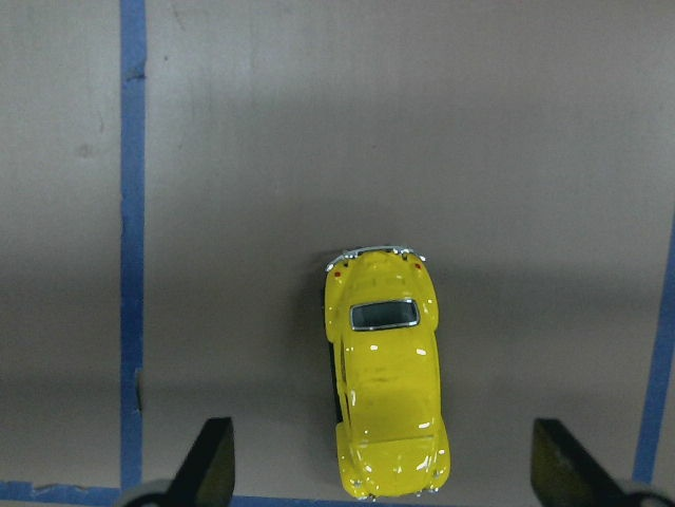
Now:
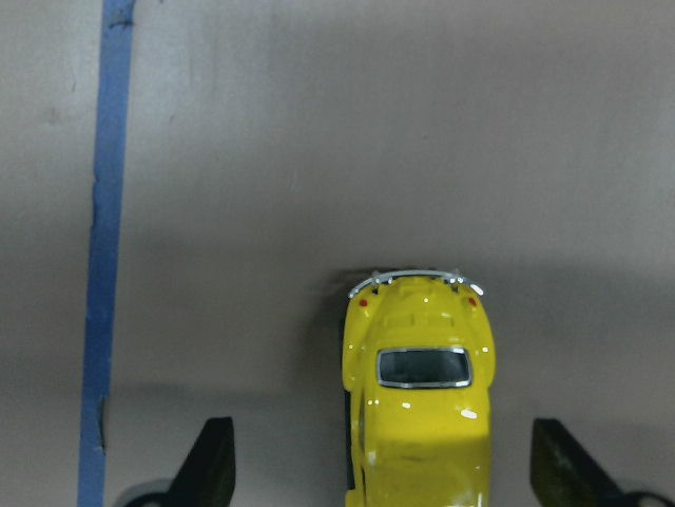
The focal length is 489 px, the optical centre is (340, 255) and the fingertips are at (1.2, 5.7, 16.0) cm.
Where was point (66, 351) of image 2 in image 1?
[107, 335]
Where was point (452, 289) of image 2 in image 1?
[403, 258]
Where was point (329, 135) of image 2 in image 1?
[302, 150]
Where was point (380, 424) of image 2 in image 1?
[355, 358]
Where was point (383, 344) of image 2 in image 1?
[354, 301]
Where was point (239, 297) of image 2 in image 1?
[242, 280]
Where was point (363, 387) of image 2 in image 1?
[341, 335]
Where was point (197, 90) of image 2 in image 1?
[198, 123]
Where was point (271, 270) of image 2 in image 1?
[265, 257]
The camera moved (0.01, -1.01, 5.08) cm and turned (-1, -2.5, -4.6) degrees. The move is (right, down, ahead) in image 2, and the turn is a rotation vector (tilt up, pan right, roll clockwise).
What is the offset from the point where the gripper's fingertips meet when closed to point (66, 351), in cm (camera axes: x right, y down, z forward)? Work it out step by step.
Same point in image 1: (107, 335)
Lens distortion: small
Corrected for the turn = (107, 335) rotated by (1, 2.5, 4.6) degrees = (128, 307)
Disparity in x = 128 - 66 = 62 px
Pixels from centre = 128 - 340 = -212 px
Depth = (focal length * move right - pixels from centre * move ahead) / disparity = (489 * 0.01 - (-212) * 5.08) / 62 = (4.89 - (-1076.96)) / 62 = 1081.85 / 62 = 17.4 cm
Right of the camera = (x - centre x) * depth / focal length = (66 - 340) * 17.4 / 489 = -9.7 cm
Down from the camera = (y - centre y) * depth / focal length = (351 - 255) * 17.4 / 489 = 3.4 cm
Offset = (right, down, depth) - fingertips = (-9.7, 3.4, 17.4) - (1.2, 5.7, 16.0) = (-10.9, -2.3, 1.4) cm
Between the fingers? no
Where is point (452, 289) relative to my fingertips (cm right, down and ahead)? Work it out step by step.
Same point in image 1: (403, 258)
Lens distortion: small
Corrected for the turn = (403, 258) rotated by (1, 2.5, 4.6) degrees = (425, 255)
Disparity in y = 255 - 289 = -34 px
Pixels from centre = 255 - 255 = 0 px
Depth = (focal length * move down - pixels from centre * move ahead) / disparity = (489 * (-1.01) - 0 * 5.08) / (-34) = (-493.89 - 0) / (-34) = -493.89 / (-34) = 14.5 cm
Right of the camera = (x - centre x) * depth / focal length = (452 - 340) * 14.5 / 489 = 3.3 cm
Down from the camera = (y - centre y) * depth / focal length = (289 - 255) * 14.5 / 489 = 1.0 cm
Offset = (right, down, depth) - fingertips = (3.3, 1.0, 14.5) - (1.2, 5.7, 16.0) = (2.1, -4.7, -1.5) cm
Between the fingers? no
